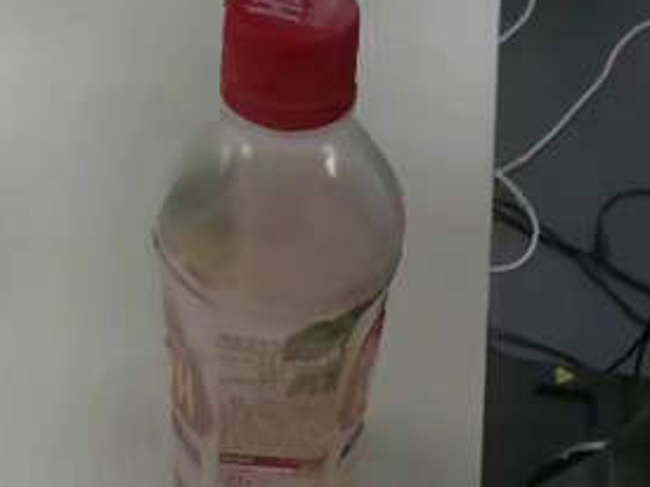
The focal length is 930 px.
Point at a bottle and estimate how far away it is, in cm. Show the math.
Pixel: (280, 249)
Endpoints: (157, 235), (385, 285)
Apparent size = sqrt((385 - 157)^2 + (285 - 235)^2) = 233 px
True size: about 6.1 cm
Distance = focal length * true size / apparent size = 930 * 6.1 / 233 = 24.3 cm
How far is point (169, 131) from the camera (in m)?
0.493
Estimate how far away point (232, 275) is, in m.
0.232
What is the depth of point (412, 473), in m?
0.380
